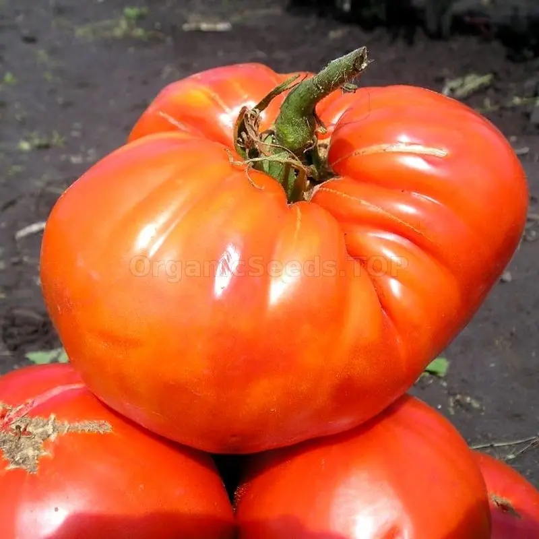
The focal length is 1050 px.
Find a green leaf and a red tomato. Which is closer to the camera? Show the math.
Green leaf: at (48, 356), depth ≈ 48.3 cm
Red tomato: at (276, 269), depth ≈ 26.0 cm
Depths: 26.0 < 48.3
Answer: red tomato
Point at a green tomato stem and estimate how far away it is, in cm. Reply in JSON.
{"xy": [308, 98], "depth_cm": 28.0}
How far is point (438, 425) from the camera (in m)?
0.310
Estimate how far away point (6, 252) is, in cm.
57.0
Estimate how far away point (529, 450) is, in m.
0.439
